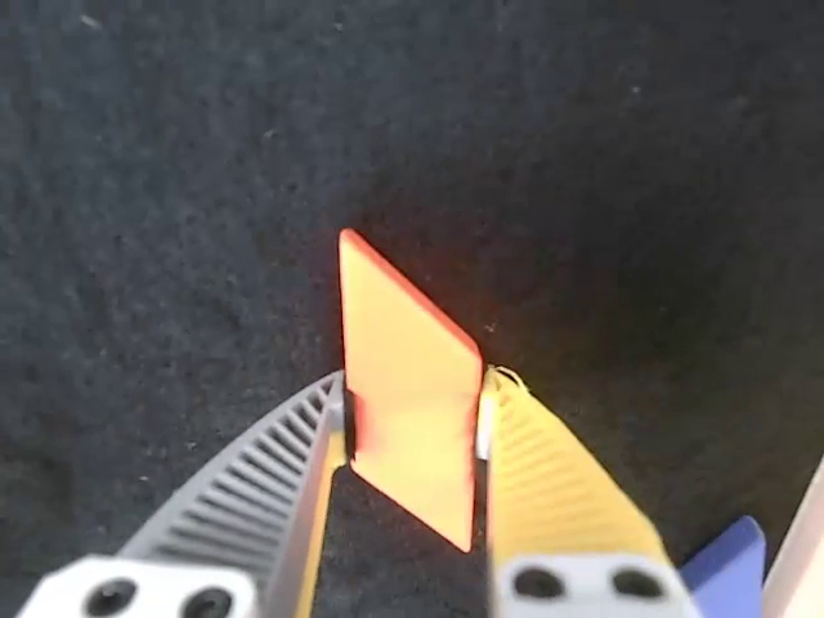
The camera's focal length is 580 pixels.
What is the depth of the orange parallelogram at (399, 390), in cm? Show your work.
Real size ~ 2.5 cm
Edge pixels: (352, 393), (482, 386)
Size in pixels = sqrt((482 - 352)**2 + (393 - 386)**2) = 130 px
Depth = focal length * real size / size in pixels = 580 * 2.5 / 130 = 11.2 cm
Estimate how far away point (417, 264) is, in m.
0.111
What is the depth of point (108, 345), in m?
0.118
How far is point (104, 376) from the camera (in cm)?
12.1
